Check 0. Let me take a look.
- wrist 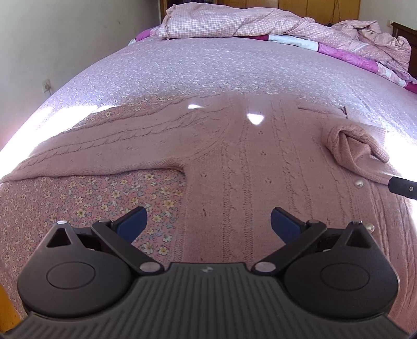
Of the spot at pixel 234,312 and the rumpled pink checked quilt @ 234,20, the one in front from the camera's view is the spot at pixel 234,312.
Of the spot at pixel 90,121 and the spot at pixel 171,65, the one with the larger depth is the spot at pixel 171,65.
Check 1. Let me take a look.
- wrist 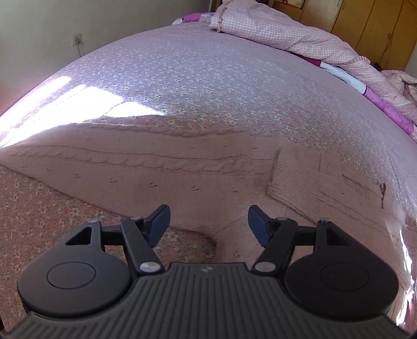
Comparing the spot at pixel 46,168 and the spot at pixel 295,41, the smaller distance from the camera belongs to the spot at pixel 46,168.
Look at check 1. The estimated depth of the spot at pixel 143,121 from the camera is 29.0 cm.
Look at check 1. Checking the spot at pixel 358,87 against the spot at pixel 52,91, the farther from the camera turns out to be the spot at pixel 358,87.
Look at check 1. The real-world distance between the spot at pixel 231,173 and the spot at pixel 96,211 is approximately 17.4 cm.
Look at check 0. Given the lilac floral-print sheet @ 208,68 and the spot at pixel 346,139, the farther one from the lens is the lilac floral-print sheet @ 208,68.
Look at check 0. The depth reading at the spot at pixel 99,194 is 21.7 cm.
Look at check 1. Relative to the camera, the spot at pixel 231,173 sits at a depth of 25.4 cm.
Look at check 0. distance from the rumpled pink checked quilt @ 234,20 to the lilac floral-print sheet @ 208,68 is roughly 54.4 cm
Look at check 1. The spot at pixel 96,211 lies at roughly 18.9 cm from the camera.
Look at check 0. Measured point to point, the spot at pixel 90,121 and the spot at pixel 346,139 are 45.2 cm apart.
